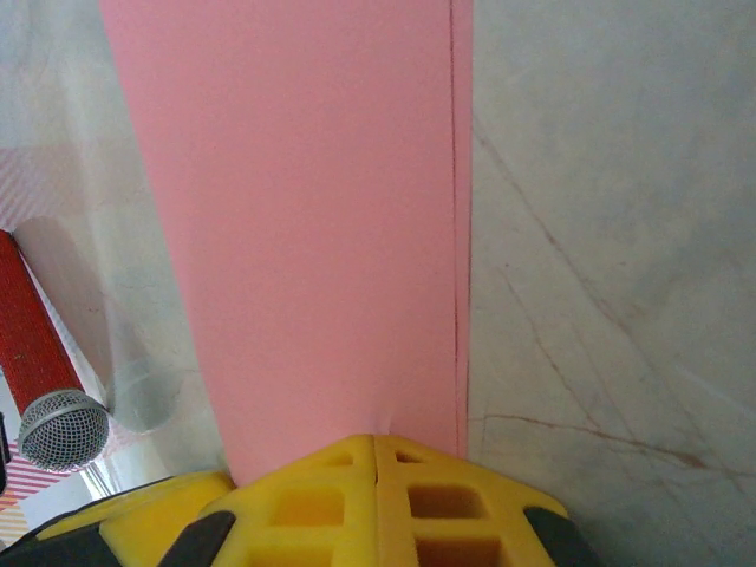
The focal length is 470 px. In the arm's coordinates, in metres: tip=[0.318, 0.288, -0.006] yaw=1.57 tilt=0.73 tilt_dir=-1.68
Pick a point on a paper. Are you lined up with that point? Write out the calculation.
Paper: pixel (307, 214)
Going straight down, the gripper lands at: (380, 460)
Error right in the picture ≈ -0.012 m
Error up in the picture ≈ 0.049 m
Picture right, in the arm's axes = (cos(yaw), sin(yaw)) = (cos(1.57), sin(1.57)) = (0.001, 1.000)
Picture up, in the arm's axes = (-sin(yaw), cos(yaw)) = (-1.000, 0.001)
Move = error right · picture right + error up · picture up = -0.012 · (0.001, 1.000) + 0.049 · (-1.000, 0.001) = (-0.049, -0.012) m
New position = tip + move = (0.318, 0.288) + (-0.049, -0.012) = (0.269, 0.276) m
Distance to move = √((-0.049)² + (-0.012)²) = 0.050 m
Lined up (within 0.02 m)? 0.050 ≥ 0.02, so no
